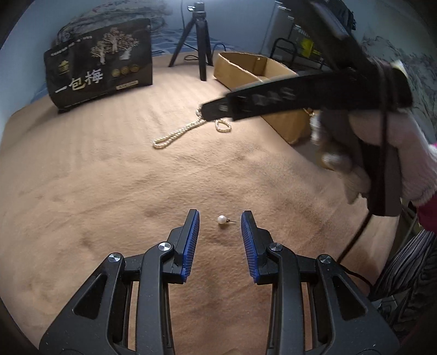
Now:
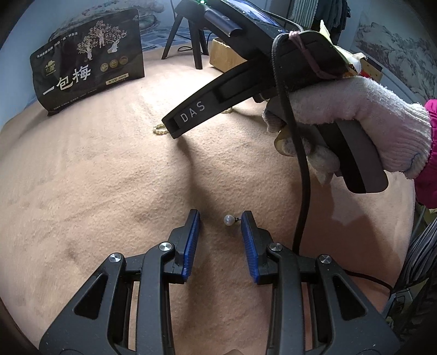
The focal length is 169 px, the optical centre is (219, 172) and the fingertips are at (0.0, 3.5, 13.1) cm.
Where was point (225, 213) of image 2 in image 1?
[219, 214]
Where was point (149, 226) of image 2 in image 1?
[157, 221]
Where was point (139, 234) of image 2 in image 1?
[149, 227]
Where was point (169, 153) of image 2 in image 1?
[175, 161]
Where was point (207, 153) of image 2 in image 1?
[207, 163]
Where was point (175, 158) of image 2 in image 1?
[180, 166]
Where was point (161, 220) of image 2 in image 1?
[167, 216]
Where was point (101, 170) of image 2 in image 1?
[115, 171]
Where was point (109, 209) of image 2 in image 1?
[124, 205]
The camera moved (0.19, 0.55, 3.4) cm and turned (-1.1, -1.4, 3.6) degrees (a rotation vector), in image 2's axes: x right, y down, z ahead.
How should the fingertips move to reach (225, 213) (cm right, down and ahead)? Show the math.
Same point in image 1: (219, 214)
Lens distortion: small
With the camera's turn undone = (219, 214) rotated by (1.1, 1.4, -3.6) degrees = (226, 210)
Shift in y = 210 - 213 = -3 px, too small to triangulate
Estimated depth ~ 13.0 cm
Right of the camera ~ 0.5 cm
Down from the camera ~ 3.3 cm
Offset = (right, down, depth) - fingertips = (0.5, 3.3, 13.0) - (0.0, 3.5, 13.1) = (0.5, -0.2, -0.1) cm
Would the fingertips close on that exact spot? yes
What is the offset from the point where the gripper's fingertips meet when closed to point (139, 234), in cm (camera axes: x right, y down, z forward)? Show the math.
Same point in image 1: (149, 227)
Lens distortion: too large to triangulate
Estimated depth ~ 11.1 cm
Right of the camera ~ -6.0 cm
Down from the camera ~ 4.8 cm
Offset = (right, down, depth) - fingertips = (-6.0, 4.8, 11.1) - (0.0, 3.5, 13.1) = (-6.0, 1.3, -2.0) cm
Would the fingertips close on that exact spot? no
